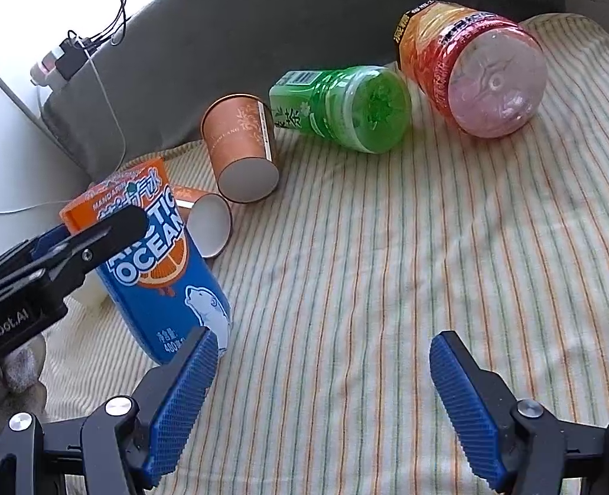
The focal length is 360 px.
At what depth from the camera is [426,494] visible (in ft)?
0.417

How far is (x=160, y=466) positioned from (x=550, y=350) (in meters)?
0.160

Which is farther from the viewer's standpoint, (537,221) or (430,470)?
(537,221)

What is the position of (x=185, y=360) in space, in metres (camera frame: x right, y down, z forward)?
(-0.034, 0.032, 0.096)

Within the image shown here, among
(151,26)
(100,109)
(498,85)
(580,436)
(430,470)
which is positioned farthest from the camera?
(100,109)

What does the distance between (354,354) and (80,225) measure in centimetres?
15.9

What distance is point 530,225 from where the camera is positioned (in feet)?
0.571

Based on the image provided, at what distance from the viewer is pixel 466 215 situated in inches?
7.96

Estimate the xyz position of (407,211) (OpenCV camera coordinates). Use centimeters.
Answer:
(6.6, -2.3, 22.7)

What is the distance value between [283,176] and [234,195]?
48 mm

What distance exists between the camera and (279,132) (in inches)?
14.56

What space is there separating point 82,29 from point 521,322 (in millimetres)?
989

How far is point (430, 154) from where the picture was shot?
24.5 centimetres

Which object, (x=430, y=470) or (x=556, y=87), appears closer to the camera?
(x=430, y=470)

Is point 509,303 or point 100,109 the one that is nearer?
point 509,303

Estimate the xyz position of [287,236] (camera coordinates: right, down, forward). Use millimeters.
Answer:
(-13, -8, 271)

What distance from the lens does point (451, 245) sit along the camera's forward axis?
7.68 inches

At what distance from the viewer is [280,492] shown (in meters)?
0.160

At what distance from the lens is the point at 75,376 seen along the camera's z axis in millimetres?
312

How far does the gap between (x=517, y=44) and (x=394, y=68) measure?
0.199 m

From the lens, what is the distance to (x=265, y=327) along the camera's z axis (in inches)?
9.05

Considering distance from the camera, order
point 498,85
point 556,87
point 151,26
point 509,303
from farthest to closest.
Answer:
point 151,26
point 556,87
point 498,85
point 509,303

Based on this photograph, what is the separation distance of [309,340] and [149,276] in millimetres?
97
